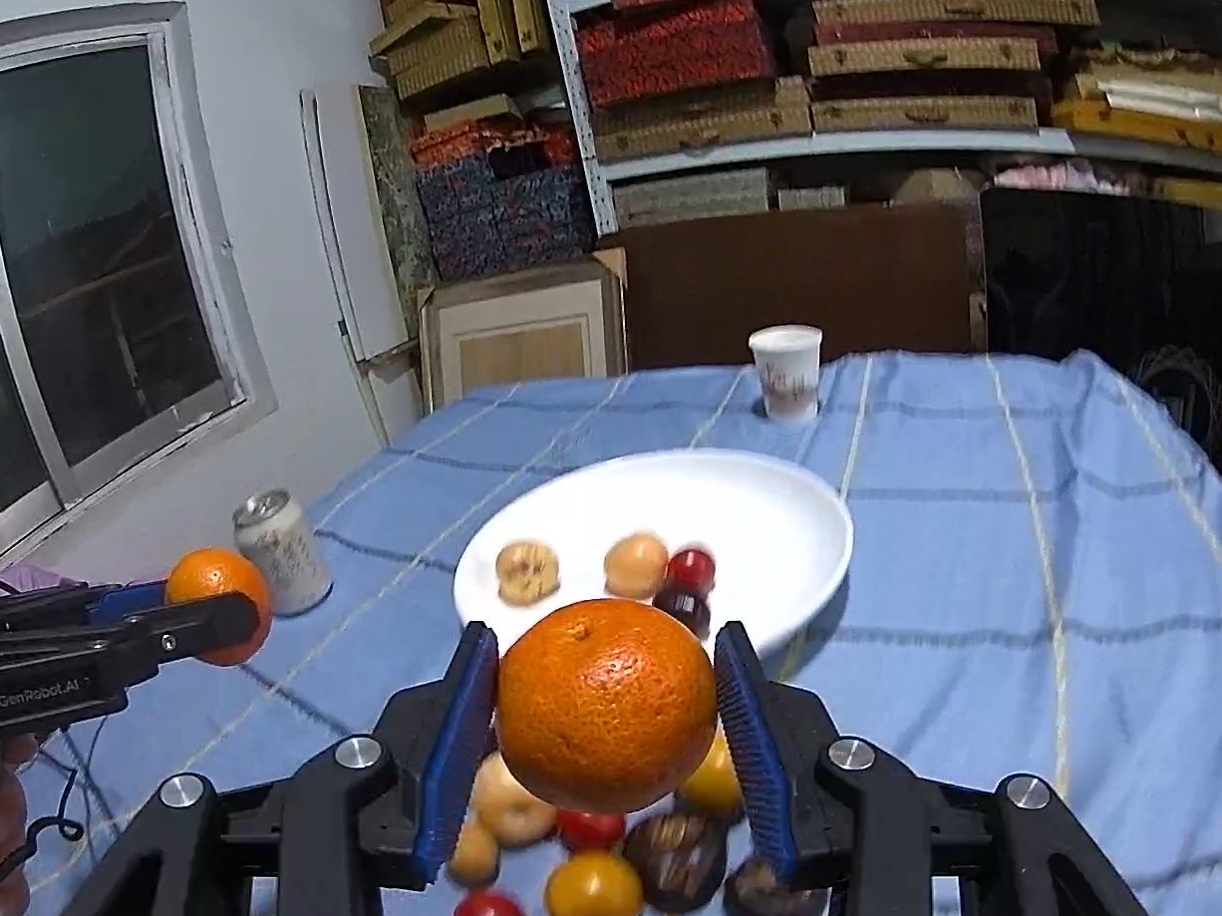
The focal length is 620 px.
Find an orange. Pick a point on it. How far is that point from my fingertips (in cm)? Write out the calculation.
Where the fingertips would meet: pixel (612, 651), depth ≈ 12.9 cm
Orange: pixel (606, 691), depth ≈ 10.3 cm
Forward = object depth - fingertip depth = 10.3 - 12.9 = -2.6 cm
Right of the fingertips ≈ -0.1 cm
Down from the fingertips ≈ 0.0 cm
Distance = sqrt(forward^2 + right^2 + down^2) = sqrt((-2.6)^2 + (-0.1)^2 + 0.0^2) = 2.6 cm
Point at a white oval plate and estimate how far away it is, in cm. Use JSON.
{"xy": [778, 533], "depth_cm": 41.2}
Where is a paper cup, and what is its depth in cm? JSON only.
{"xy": [783, 349], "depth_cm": 55.4}
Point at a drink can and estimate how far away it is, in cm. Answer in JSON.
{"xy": [274, 538], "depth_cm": 42.4}
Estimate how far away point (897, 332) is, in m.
1.251
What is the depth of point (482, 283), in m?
1.646
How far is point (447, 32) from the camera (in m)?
1.375
